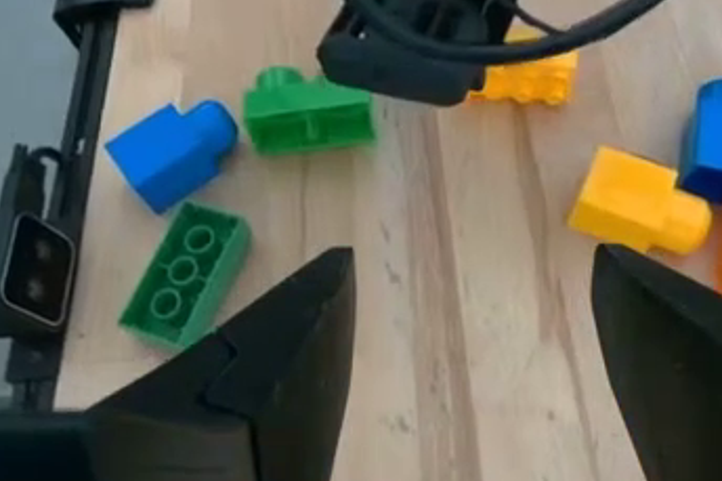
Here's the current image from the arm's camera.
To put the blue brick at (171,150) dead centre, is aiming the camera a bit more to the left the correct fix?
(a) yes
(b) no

(a) yes

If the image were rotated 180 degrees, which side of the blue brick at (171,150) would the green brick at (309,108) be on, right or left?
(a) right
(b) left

(b) left

